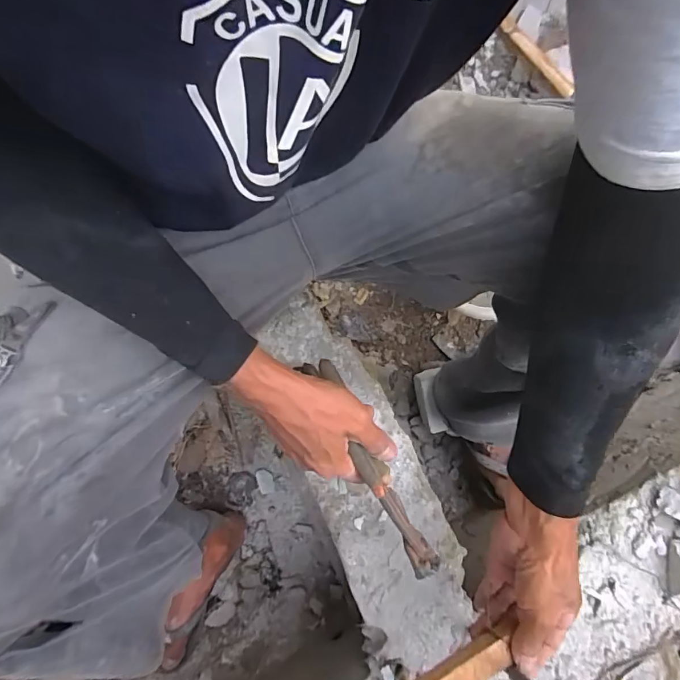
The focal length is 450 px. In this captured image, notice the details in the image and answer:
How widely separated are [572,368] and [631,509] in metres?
0.356

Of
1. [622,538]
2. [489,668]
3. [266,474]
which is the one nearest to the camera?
[489,668]

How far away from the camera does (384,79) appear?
10.02 inches

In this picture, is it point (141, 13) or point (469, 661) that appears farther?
point (469, 661)

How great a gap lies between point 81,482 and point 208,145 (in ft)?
0.864

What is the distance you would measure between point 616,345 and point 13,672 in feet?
1.787

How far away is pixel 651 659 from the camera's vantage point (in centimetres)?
59.1

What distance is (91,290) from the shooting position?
0.337 m

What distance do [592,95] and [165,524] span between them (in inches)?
21.84

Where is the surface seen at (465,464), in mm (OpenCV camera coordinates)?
(236, 232, 811)

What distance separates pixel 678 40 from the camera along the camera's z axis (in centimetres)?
17.0

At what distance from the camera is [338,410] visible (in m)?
0.371

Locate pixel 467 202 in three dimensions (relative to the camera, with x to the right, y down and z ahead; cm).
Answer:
(10.6, -11.2, 36.6)

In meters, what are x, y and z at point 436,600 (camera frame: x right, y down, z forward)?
(0.109, 0.291, 0.485)

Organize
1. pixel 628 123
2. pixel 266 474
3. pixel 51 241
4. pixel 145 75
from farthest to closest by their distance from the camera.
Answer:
1. pixel 266 474
2. pixel 51 241
3. pixel 145 75
4. pixel 628 123

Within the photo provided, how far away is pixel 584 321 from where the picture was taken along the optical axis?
274 millimetres

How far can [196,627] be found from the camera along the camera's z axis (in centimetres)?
70.1

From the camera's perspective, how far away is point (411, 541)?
40.2cm

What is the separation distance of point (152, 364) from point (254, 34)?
0.847ft

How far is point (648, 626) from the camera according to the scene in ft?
1.529

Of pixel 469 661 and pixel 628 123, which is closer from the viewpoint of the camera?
pixel 628 123

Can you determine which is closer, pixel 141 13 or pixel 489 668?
pixel 141 13

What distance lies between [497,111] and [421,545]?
390 mm
